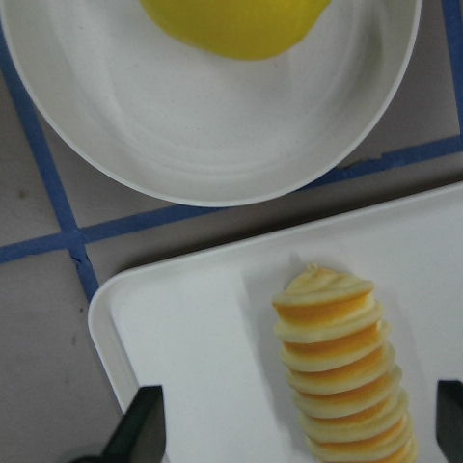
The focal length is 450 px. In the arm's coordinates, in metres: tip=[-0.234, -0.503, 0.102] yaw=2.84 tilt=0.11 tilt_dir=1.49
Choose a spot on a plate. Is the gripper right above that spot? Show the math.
Plate: pixel (190, 125)
Spot straight below the gripper: (281, 299)
Error right in the image ≈ -0.049 m
Error up in the image ≈ 0.096 m
Image right, in the arm's axes = (cos(yaw), sin(yaw)) = (cos(2.84), sin(2.84)) = (-0.955, 0.297)
Image up, in the arm's axes = (-sin(yaw), cos(yaw)) = (-0.297, -0.955)
Move = error right × image right + error up × image up = -0.049 × (-0.955, 0.297) + 0.096 × (-0.297, -0.955) = (0.018, -0.106) m
Goal = tip + move = (-0.234, -0.503) + (0.018, -0.106) = (-0.216, -0.609) m
Distance to move = √(0.018² + (-0.106)²) = 0.108 m
Lined up (within 0.02 m)? 0.108 ≥ 0.02, so no
